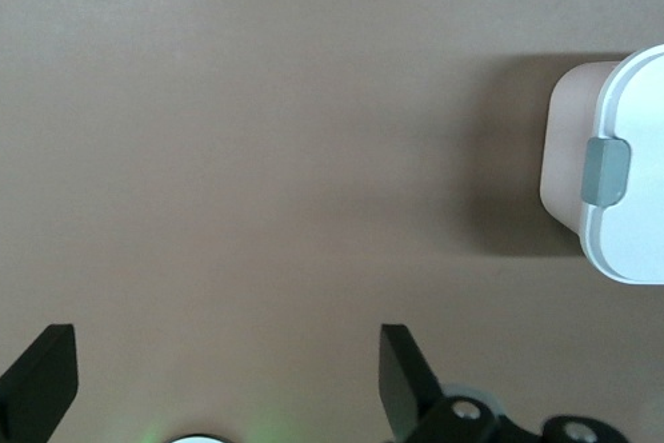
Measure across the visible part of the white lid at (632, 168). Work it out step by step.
Physical size ≈ 22.0 cm
Edges: (632, 56), (632, 282)
Size in the image = 282 - 56 = 226 px
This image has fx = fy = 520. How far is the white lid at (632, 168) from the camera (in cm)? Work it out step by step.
Depth = focal length * physical size / size in the image = 520 * 22.0 / 226 = 50.6 cm
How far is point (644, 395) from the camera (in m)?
0.685
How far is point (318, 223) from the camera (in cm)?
65.4
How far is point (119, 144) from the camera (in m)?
0.644
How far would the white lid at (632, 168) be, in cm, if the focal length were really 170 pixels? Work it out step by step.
Depth = focal length * physical size / size in the image = 170 * 22.0 / 226 = 16.5 cm
